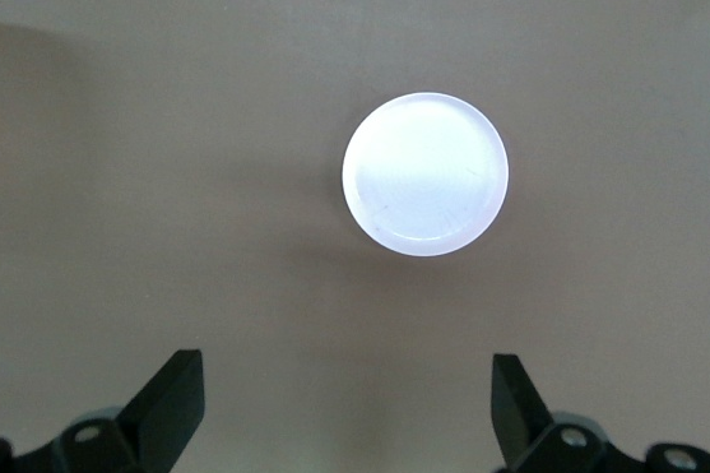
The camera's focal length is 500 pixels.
Depth aside, aligning with the white plate at pixel (425, 174) needs a move of 6.1 cm right and 2.6 cm up.
The along-axis distance from the fingertips to the white plate at pixel (425, 174) works out to 40.3 cm.
